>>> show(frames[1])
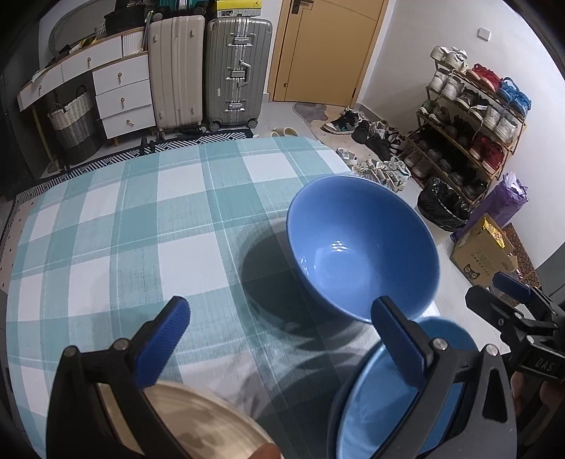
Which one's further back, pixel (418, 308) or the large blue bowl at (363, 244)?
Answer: the large blue bowl at (363, 244)
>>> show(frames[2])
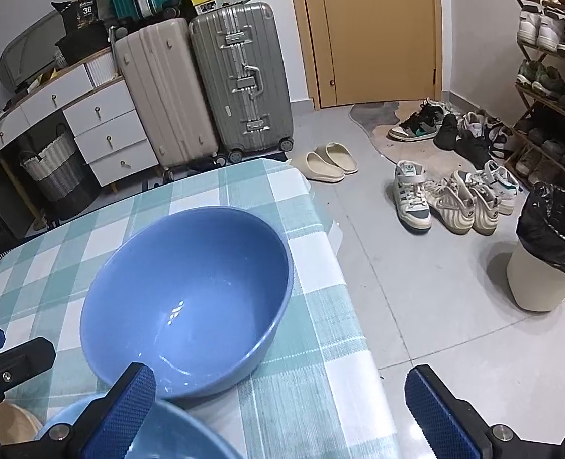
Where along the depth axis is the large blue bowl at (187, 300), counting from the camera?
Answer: 27.4 centimeters
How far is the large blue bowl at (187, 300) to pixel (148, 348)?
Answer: 6.0 centimeters
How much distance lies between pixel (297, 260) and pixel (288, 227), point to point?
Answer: 5.3 centimeters
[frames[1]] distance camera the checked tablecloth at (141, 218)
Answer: 25.6 centimeters
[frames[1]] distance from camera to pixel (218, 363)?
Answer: 17.7 centimeters
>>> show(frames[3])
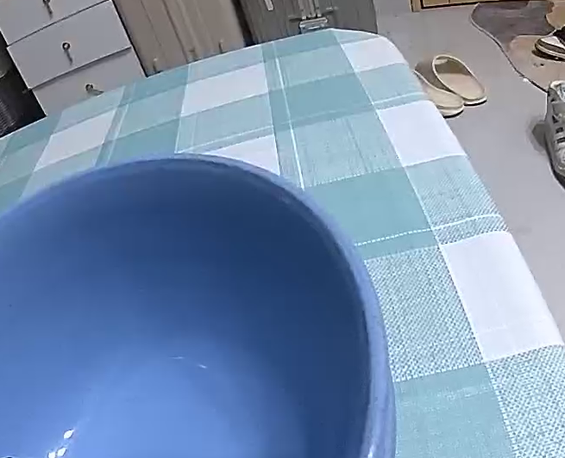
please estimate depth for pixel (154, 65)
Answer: 144.6 centimeters
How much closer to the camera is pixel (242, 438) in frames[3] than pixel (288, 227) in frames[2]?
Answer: 20.2 centimeters
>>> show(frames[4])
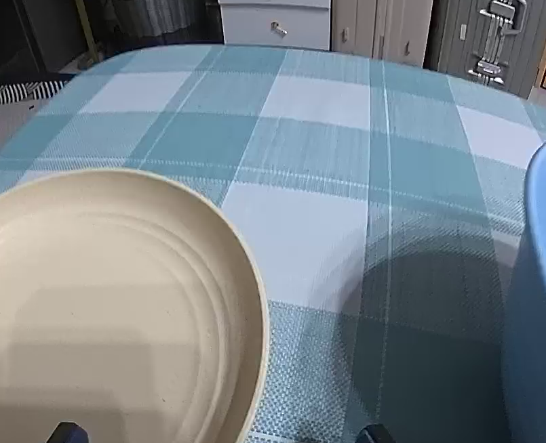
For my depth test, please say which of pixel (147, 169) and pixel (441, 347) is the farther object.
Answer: pixel (147, 169)
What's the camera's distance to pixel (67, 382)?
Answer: 14.4 centimeters
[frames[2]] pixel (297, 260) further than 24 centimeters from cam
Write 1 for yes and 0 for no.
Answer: 1
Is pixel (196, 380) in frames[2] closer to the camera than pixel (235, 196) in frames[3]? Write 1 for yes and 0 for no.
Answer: 0
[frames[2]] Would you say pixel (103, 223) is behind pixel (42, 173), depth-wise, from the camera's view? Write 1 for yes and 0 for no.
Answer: 0
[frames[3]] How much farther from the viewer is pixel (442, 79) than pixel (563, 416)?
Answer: 110.6 centimeters
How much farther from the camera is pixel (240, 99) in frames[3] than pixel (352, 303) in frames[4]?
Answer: 26.3 centimeters
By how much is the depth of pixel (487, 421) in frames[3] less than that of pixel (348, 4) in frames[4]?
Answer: 94.6 centimeters
